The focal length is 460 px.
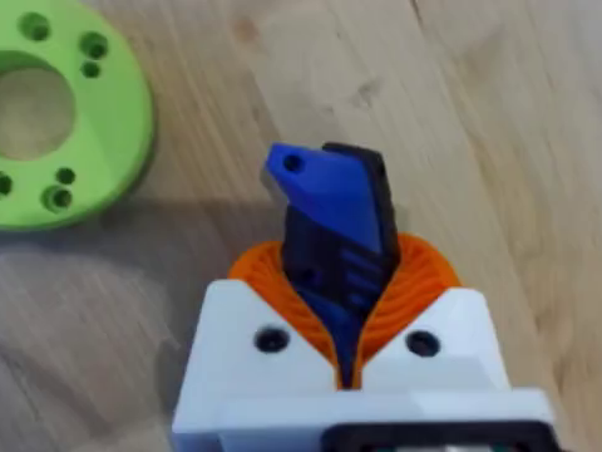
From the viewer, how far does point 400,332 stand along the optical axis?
0.140 meters

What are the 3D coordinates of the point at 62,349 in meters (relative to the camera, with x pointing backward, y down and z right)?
(-0.198, 0.051, -0.099)

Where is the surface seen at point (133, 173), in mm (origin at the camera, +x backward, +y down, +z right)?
(-182, -20, -64)

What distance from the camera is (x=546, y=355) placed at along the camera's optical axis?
25.7 cm

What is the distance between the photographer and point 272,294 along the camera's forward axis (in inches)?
6.32

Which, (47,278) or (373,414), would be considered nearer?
(373,414)

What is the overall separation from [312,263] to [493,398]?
3.28 inches

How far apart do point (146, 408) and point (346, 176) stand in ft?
0.446

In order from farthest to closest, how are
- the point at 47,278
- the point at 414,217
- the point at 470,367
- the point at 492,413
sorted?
the point at 414,217 > the point at 47,278 > the point at 470,367 > the point at 492,413

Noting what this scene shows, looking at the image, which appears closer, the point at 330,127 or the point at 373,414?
the point at 373,414

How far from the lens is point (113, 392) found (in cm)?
20.4

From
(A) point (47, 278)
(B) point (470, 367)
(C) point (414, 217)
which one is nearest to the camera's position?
(B) point (470, 367)

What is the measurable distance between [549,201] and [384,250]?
0.137 metres

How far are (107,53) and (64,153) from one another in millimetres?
40

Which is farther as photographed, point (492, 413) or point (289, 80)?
point (289, 80)

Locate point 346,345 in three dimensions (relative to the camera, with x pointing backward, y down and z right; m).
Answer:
(-0.168, 0.044, 0.017)

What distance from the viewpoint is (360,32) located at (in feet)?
0.712

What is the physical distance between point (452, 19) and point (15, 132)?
0.204 m

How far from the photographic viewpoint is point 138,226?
0.660ft

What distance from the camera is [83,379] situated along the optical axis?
201 millimetres

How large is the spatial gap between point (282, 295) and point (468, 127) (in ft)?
0.463

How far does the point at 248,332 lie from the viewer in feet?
0.460

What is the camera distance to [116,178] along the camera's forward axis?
0.178 metres
